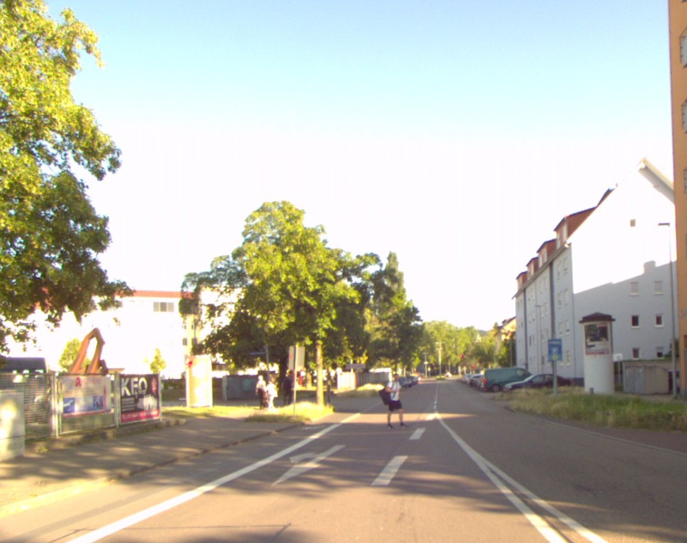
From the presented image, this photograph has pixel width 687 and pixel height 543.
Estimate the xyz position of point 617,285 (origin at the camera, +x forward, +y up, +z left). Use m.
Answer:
(45.13, -1.18, -23.05)

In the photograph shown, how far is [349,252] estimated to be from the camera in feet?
82.8

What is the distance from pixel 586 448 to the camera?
11.5 m

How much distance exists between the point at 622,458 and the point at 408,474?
4490mm

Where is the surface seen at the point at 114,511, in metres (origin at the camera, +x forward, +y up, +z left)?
(7.76, -3.35, 3.16)

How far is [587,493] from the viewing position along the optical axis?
7136 millimetres

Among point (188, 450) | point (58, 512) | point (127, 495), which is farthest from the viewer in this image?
point (188, 450)

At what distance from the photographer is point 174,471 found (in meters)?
11.2

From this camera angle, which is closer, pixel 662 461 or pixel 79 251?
pixel 662 461

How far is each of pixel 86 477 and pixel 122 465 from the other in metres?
1.23

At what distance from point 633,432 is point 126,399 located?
570 inches

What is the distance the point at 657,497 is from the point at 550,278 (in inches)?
2064

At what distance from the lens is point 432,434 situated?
1525 centimetres

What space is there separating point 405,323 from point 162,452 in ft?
167

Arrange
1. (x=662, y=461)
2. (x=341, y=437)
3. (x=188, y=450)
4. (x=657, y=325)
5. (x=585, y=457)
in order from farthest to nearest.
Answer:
(x=657, y=325) > (x=341, y=437) > (x=188, y=450) > (x=585, y=457) > (x=662, y=461)

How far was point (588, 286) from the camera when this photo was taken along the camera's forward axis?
149 ft

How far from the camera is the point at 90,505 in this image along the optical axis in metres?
8.36

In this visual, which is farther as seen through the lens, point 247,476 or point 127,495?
point 247,476

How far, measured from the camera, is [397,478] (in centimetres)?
879

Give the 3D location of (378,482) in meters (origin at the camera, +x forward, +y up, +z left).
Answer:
(8.58, -3.40, -0.56)

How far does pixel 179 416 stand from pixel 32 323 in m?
7.97

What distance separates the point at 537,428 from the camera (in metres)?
16.1

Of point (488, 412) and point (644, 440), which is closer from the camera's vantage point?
point (644, 440)
